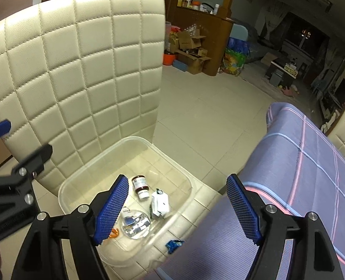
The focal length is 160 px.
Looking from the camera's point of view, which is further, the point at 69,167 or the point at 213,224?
the point at 69,167

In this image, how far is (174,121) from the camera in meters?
1.365

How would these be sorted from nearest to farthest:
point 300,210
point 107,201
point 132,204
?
point 107,201 < point 300,210 < point 132,204

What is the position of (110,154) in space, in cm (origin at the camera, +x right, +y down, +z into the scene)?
(-15.4, 3.7, 37.2)

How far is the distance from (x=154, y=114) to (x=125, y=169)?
0.207 meters

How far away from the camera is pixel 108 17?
19.9 centimetres

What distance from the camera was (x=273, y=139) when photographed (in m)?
0.283

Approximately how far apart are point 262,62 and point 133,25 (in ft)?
14.147

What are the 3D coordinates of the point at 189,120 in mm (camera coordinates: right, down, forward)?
(157, -178, 1406)

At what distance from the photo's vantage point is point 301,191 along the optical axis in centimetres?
19.5

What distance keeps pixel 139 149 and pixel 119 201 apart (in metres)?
0.339

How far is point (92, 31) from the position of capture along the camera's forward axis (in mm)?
197

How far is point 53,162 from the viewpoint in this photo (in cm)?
26.6

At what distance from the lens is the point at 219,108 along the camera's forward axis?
1591 mm

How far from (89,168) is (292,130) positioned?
0.488 meters

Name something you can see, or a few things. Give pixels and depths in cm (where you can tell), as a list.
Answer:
- white crumpled carton (161, 203): 35.2 cm
- small brown bottle (140, 185): 43.7 cm
- purple plaid cloth (306, 179): 21.4 cm
- clear plastic bin (74, 186)
- blue wrapper (174, 244): 35.8 cm

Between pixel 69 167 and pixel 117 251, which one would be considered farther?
pixel 117 251

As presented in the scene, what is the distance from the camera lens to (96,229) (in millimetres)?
63
